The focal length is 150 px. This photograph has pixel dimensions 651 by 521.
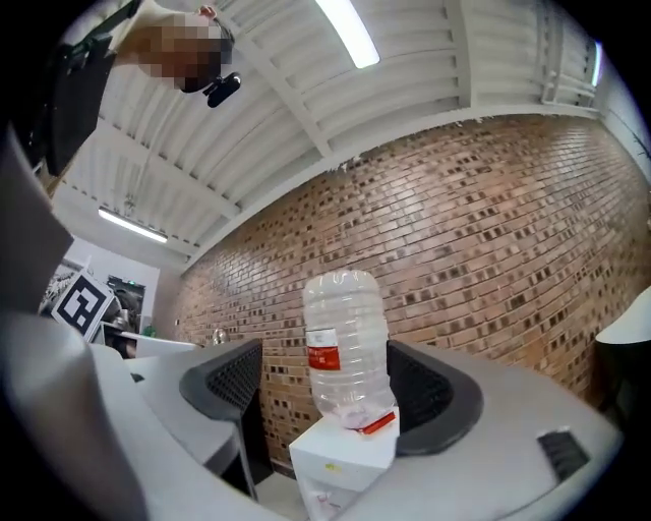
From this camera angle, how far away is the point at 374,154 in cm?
110.7

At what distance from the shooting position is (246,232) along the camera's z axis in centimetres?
161.6

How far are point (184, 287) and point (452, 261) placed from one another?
3.743 metres

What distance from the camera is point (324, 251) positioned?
1024 mm

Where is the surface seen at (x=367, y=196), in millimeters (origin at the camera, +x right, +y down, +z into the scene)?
(283, -469, 1004)

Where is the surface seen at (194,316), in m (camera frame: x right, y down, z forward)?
(-1.892, 0.756, 1.743)

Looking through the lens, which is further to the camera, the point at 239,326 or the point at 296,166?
the point at 296,166

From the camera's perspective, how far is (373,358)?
0.324m

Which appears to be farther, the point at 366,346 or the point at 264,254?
the point at 264,254

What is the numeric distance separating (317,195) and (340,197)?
230 mm

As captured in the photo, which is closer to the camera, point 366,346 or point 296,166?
point 366,346

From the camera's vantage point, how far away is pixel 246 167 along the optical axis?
1.528 metres

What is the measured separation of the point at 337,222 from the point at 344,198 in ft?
0.678

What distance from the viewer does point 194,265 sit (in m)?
2.281

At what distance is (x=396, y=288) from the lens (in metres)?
0.748

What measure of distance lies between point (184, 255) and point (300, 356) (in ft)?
11.012

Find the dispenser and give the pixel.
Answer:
[342,460]

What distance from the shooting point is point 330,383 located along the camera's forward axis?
0.318 metres
